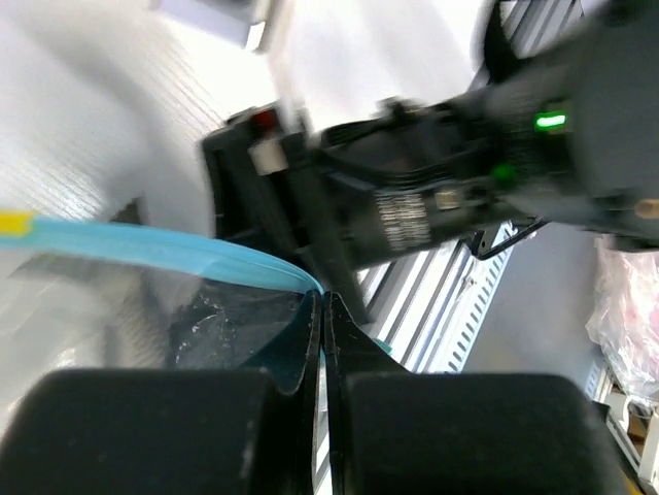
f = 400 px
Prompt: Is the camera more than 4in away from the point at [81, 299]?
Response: yes

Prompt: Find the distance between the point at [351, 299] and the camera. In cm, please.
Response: roughly 15.0cm

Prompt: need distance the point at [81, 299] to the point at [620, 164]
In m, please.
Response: roughly 0.222m

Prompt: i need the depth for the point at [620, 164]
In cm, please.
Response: roughly 8.5cm

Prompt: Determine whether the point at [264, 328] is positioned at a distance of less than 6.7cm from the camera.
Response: no

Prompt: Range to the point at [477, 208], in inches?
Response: roughly 5.8in

